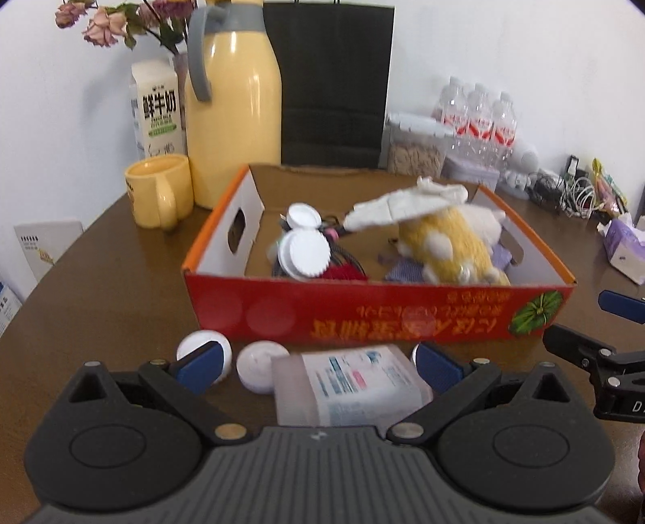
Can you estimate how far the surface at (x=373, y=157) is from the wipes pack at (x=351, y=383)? 44.1 cm
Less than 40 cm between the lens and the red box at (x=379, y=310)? yes
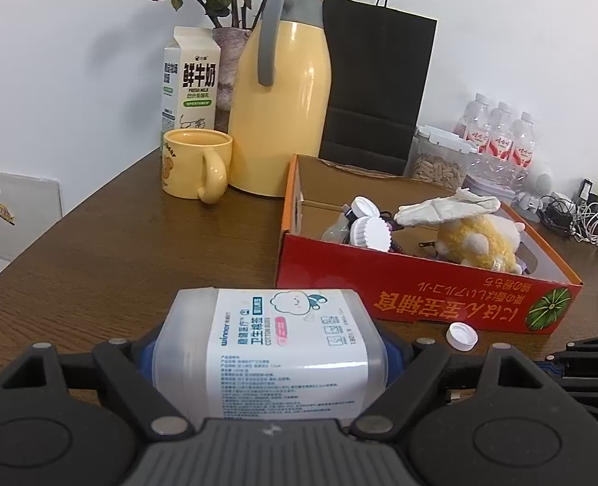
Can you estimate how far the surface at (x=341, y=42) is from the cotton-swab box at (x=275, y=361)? 57.3 cm
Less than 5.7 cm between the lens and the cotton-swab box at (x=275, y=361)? no
